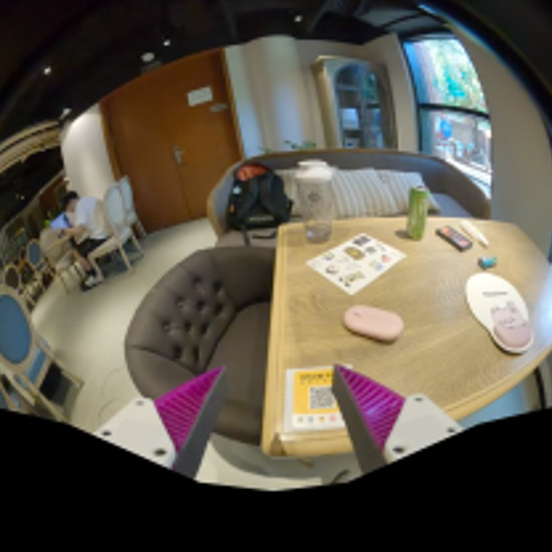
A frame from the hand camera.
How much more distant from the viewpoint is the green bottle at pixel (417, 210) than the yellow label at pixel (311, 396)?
Close to 22.5 centimeters.
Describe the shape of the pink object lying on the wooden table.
It is a rounded, elongated oval.
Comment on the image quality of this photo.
The photo is low-resolution and a bit soft, with strong fisheye distortion and black areas around the edges.
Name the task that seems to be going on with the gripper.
Handling or tidying tabletop items
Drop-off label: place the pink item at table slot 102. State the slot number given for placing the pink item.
The pink item should go at table slot 102.
